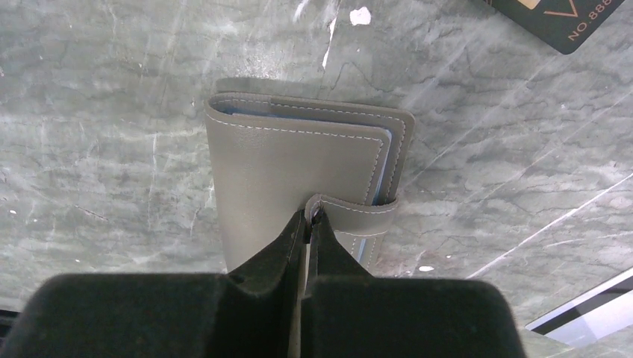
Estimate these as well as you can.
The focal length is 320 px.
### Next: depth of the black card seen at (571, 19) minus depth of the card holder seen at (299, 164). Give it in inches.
-1.4

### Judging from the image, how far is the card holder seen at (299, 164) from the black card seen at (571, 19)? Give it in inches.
4.1

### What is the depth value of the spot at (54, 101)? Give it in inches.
5.1

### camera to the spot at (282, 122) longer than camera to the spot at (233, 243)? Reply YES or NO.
NO

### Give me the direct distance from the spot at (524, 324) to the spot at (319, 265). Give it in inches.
8.5

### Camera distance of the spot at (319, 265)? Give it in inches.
3.3

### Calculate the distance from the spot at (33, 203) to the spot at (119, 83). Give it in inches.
3.8

